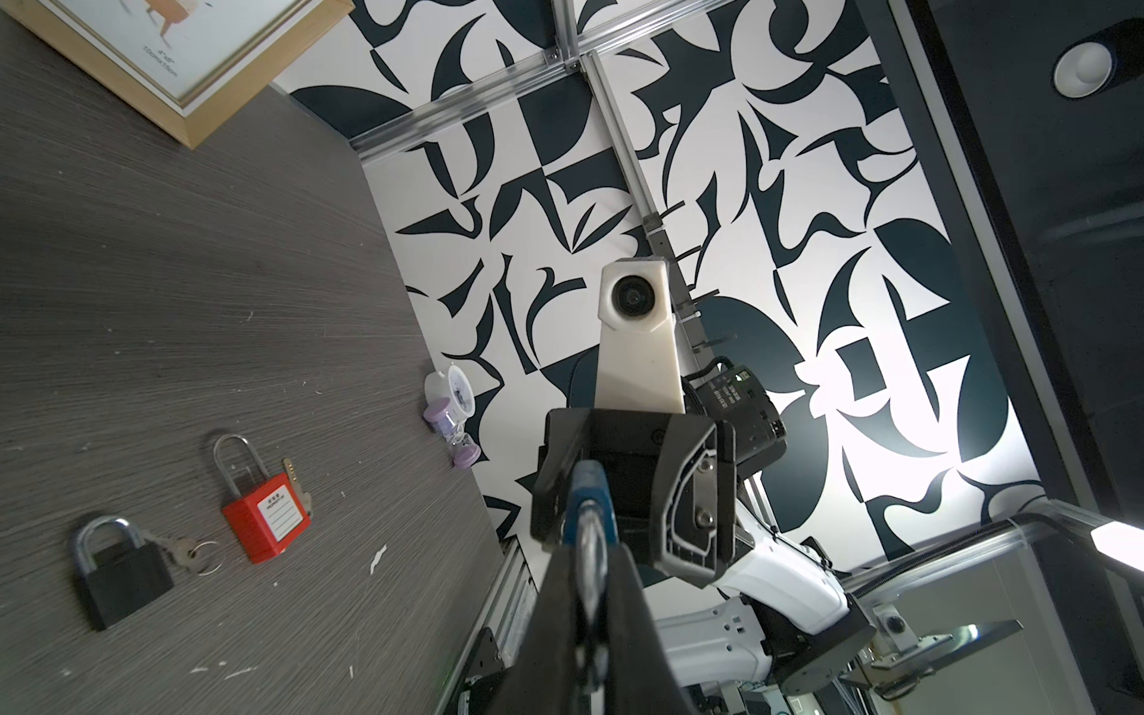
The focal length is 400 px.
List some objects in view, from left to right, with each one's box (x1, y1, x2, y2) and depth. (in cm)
wooden picture frame: [0, 0, 353, 148], 35.4 cm
black padlock: [73, 515, 173, 630], 21.5 cm
red padlock: [213, 434, 311, 564], 28.4 cm

